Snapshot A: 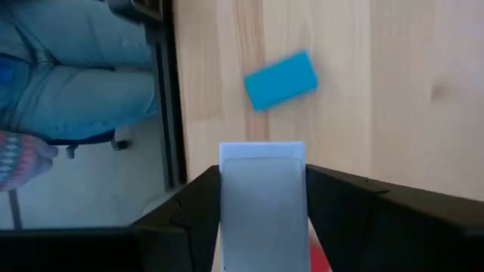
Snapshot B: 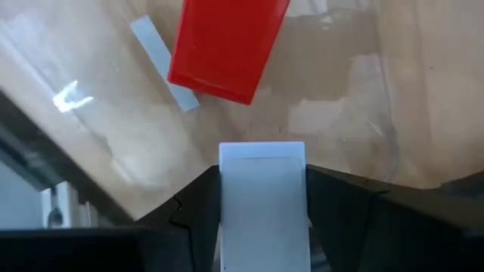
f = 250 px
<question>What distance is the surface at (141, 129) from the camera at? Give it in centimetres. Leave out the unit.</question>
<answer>12.7</answer>
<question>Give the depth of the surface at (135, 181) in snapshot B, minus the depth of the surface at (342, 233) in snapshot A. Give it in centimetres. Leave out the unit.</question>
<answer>7.2</answer>
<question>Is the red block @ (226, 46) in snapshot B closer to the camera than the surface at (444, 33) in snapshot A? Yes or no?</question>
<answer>yes</answer>
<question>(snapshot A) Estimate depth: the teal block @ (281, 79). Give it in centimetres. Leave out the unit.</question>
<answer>22.1</answer>
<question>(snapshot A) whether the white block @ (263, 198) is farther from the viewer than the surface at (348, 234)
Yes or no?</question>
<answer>yes</answer>
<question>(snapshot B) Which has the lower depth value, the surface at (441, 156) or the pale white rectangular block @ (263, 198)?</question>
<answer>pale white rectangular block @ (263, 198)</answer>
